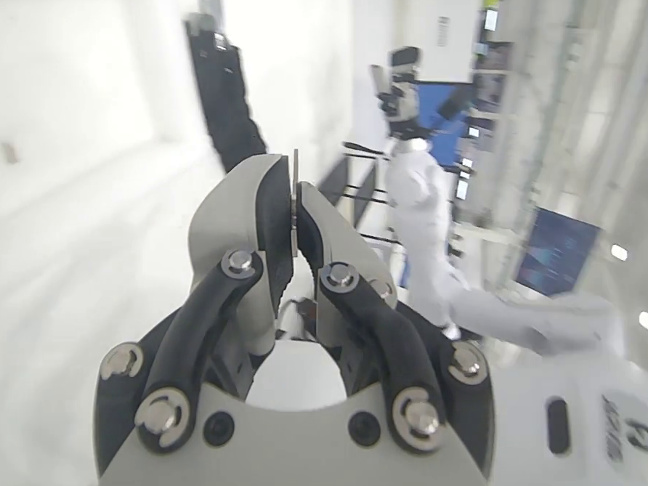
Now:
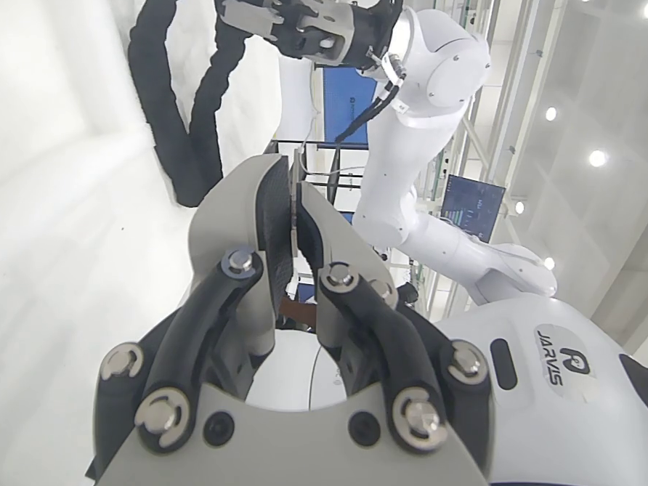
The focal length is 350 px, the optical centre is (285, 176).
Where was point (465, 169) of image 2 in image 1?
[558, 203]
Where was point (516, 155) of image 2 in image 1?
[620, 192]
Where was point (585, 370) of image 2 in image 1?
out of view
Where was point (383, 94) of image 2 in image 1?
moved
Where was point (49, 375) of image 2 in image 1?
[100, 349]
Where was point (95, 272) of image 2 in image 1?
[151, 264]
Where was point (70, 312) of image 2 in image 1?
[124, 296]
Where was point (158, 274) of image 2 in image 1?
hidden
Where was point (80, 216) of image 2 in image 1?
[143, 213]
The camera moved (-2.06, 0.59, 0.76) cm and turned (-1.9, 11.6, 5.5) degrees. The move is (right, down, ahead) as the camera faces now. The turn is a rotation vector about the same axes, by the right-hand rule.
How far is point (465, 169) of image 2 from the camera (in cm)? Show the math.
In image 1: (558, 203)
Lens distortion: too large to triangulate
Depth ≈ 557.0 cm
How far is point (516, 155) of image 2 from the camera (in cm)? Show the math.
In image 1: (620, 192)
Lens distortion: too large to triangulate
Depth ≈ 475.9 cm
